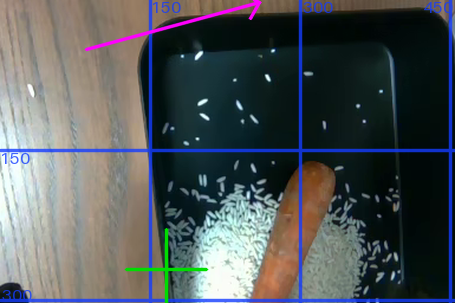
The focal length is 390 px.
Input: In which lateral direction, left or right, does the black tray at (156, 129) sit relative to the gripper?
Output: left
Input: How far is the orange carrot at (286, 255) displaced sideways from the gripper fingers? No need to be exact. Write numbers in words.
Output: forty-nine millimetres right
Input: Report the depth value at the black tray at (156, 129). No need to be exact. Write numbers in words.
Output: two hundred twenty-three millimetres
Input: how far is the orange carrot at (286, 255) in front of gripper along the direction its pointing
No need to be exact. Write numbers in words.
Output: one hundred ten millimetres
